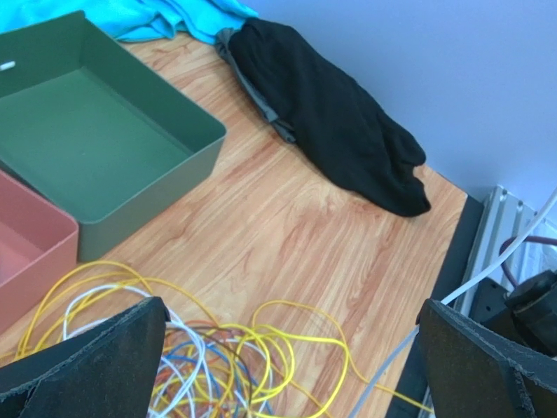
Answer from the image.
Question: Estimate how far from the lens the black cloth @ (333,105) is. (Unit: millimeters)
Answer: Approximately 561 mm

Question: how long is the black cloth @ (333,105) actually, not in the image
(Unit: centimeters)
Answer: Approximately 33.3 cm

